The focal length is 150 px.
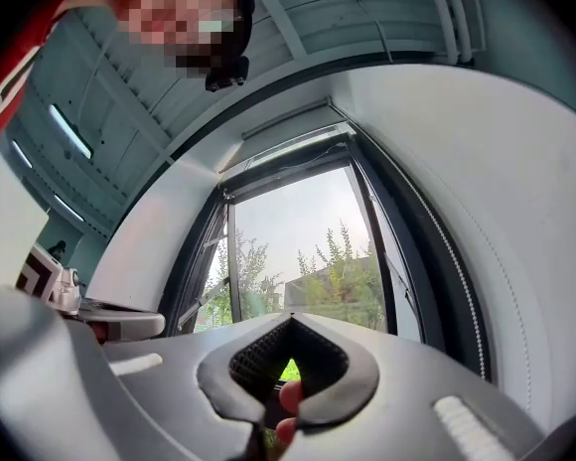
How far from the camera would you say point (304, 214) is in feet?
2.160

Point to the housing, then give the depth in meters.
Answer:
(289, 125), 0.922 meters

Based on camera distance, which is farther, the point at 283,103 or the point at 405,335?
the point at 283,103

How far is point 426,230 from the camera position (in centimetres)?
20.5

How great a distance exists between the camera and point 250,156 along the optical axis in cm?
74.6

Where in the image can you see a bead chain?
(460, 272)

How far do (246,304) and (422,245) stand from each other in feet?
2.317

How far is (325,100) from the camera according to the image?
895mm

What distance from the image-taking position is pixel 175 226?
1.715 feet

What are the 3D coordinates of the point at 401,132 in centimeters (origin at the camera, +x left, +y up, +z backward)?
(-23.3, 20.7, -23.9)

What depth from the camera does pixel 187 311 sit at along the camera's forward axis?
460mm

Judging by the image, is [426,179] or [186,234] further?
[186,234]

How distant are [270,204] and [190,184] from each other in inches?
15.61

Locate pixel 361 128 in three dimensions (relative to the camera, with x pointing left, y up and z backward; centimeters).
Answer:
(-28.5, 40.2, -49.6)

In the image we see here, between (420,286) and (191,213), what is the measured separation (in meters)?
0.788

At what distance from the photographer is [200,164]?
69.4 cm

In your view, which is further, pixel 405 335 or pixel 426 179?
pixel 405 335

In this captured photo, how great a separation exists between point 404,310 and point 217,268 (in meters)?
0.774

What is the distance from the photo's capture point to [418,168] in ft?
0.738
